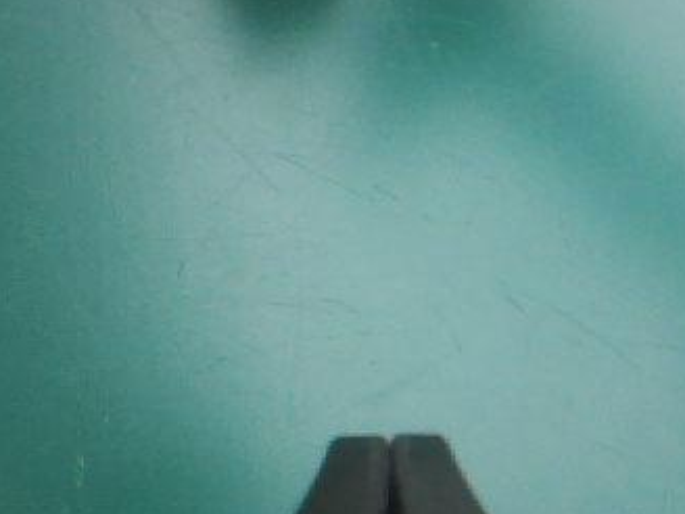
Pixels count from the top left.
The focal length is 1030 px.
**Question:** In this image, is the surface at [646, 30] over 60 centimetres away from the camera?
**Answer:** Nope

**Question:** From the viewpoint of this shot, is the surface at [343, 84] under 27 centimetres away?
**Answer:** Nope

**Question:** How far is it from the surface at [82, 393] over to the surface at [343, 84], in centimeters?
**Answer:** 13.4

**Question:** Estimate the camera's range to the surface at [32, 161]. Give it in centimeters.
**Answer:** 33.7

**Question:** Under 70 centimetres from the camera, the surface at [512, 412]?
**Answer:** Yep

**Question:** I'd like the distance from the camera to the surface at [475, 226]. Give it in centimeters.
**Answer:** 35.3

